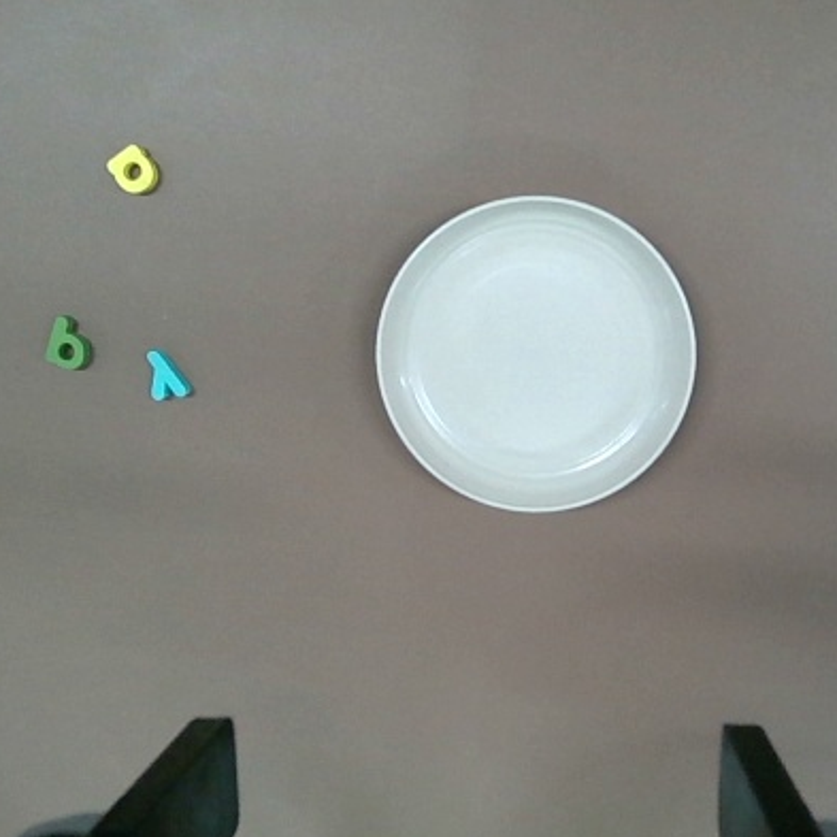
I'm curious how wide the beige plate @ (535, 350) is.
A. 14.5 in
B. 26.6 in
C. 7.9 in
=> C
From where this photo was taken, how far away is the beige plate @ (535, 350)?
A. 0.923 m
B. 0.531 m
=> B
